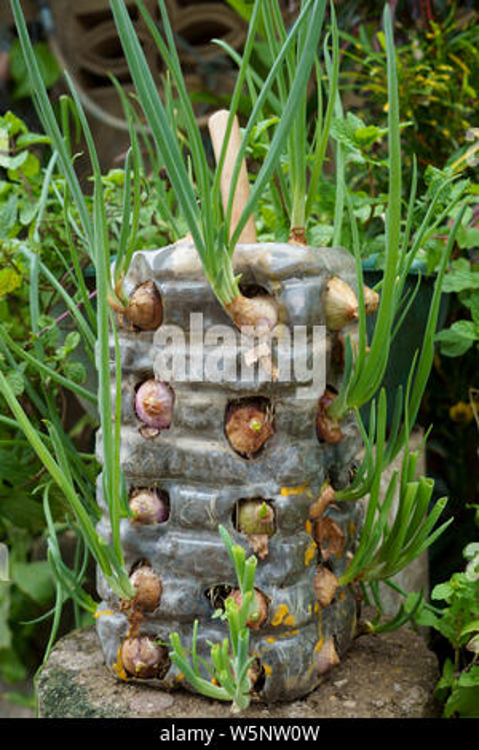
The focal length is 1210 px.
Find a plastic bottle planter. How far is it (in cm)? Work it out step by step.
Position in the image: (235, 482)
Opposite edges: (238, 246), (261, 696)
Size in pixels = √((261 − 238)² + (696 − 246)²) = 451 px
Actual size ≈ 27.5 cm
Depth = focal length × actual size ÷ size in pixels = 1210 × 27.5 ÷ 451 = 73.8 cm
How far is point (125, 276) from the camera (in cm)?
76.0
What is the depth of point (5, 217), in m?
0.940
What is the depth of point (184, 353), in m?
0.733
